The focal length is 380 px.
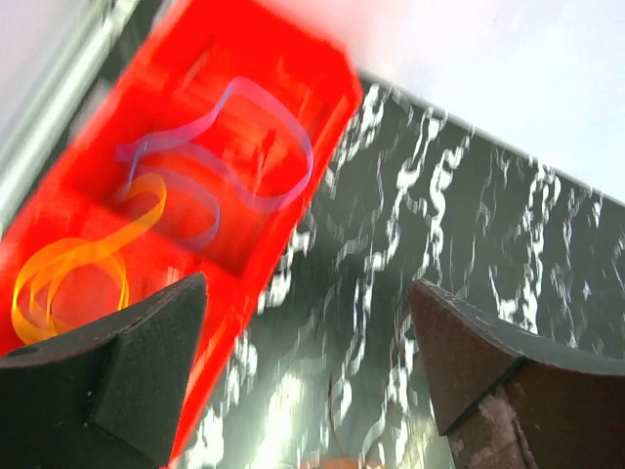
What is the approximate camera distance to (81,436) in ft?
0.234

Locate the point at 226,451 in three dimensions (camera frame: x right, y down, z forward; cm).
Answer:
(-7.9, 19.1, 33.8)

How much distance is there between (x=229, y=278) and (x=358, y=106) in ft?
0.824

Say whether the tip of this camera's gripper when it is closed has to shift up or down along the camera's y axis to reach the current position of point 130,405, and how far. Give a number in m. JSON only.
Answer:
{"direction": "down", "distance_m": 0.020}

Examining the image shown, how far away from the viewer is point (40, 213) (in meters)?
0.266

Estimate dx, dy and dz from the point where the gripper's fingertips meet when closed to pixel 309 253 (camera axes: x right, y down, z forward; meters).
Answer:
(-0.003, -0.004, 0.237)

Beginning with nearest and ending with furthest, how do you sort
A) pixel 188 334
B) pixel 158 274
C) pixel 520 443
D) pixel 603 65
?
pixel 520 443 < pixel 188 334 < pixel 158 274 < pixel 603 65

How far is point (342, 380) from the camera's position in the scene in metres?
0.372

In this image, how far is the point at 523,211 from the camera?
0.453m

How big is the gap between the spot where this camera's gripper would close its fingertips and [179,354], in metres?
0.053

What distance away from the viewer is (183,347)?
0.407 feet

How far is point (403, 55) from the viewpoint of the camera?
15.33 inches

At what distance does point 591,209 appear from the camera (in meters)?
0.477

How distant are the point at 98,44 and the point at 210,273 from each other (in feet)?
0.970

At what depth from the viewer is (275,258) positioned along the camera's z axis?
34.3 cm

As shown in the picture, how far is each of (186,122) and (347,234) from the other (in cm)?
18.8

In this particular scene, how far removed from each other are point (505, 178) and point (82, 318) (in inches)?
18.57

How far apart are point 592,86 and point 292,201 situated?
294 mm

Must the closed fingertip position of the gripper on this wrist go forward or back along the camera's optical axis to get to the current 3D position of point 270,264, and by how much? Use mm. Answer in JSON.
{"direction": "forward", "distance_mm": 189}

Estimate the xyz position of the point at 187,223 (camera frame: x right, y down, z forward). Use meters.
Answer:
(-0.120, -0.014, 0.362)

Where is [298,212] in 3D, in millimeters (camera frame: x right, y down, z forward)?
(-14, -24, 354)

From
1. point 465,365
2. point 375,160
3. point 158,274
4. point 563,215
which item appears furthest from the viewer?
point 563,215

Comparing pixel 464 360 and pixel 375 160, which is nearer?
pixel 464 360

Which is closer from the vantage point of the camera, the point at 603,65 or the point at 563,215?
the point at 603,65

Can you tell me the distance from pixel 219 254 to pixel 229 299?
7.2cm

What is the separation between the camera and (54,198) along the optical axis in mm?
269

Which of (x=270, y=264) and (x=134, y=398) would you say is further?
(x=270, y=264)
